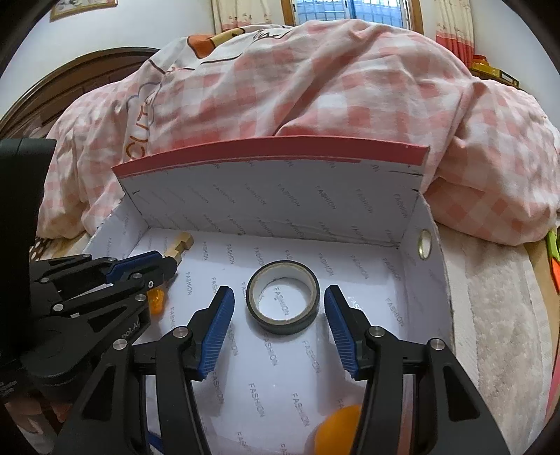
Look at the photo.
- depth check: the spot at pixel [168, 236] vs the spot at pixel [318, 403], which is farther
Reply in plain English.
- The spot at pixel [168, 236] is further.
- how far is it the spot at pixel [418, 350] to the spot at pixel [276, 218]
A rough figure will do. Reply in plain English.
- Straight line: 135 millimeters.
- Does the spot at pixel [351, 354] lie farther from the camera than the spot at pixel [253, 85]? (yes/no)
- No.
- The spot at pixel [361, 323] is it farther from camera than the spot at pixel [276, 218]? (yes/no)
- No.
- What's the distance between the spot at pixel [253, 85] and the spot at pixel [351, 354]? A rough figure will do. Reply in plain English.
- Best guess: 197 millimeters.
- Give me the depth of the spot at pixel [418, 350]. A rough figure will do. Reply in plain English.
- About 65 millimeters from the camera.
